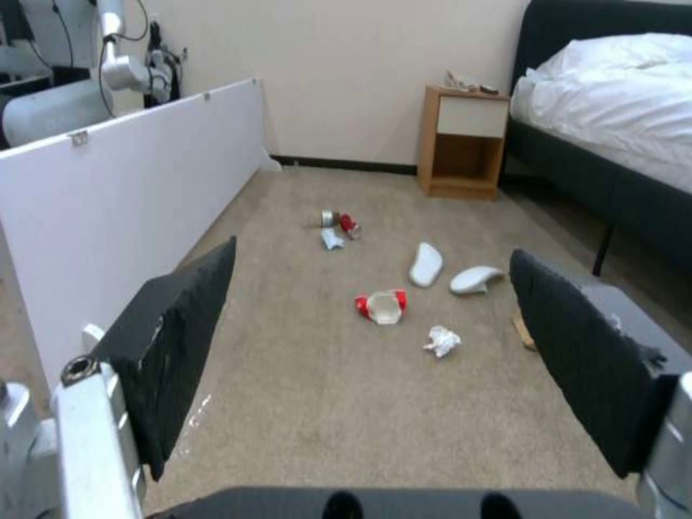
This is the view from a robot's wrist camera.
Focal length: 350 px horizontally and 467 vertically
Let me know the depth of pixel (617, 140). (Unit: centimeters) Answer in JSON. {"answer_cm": 127.6}
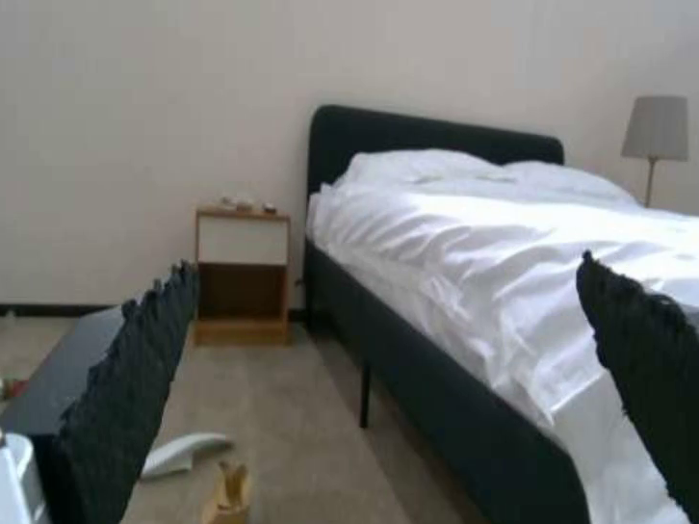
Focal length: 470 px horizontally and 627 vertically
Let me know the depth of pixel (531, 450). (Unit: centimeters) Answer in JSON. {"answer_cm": 65.3}
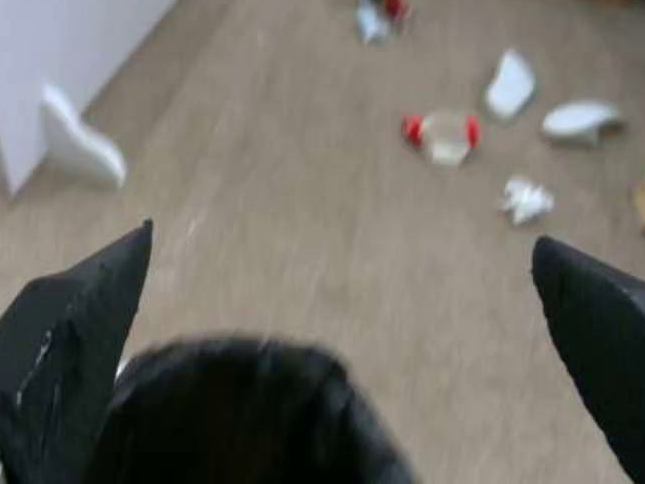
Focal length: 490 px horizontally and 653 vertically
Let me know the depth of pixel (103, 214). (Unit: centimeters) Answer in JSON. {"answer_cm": 79.9}
